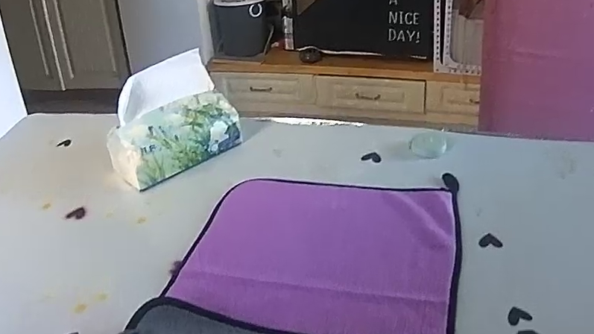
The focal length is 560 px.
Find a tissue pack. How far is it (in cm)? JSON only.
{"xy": [191, 130], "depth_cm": 73.3}
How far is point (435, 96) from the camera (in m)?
2.294
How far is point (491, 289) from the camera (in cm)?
54.6
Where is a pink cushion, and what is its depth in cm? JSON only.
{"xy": [580, 59], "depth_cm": 181.3}
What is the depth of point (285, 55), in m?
2.462
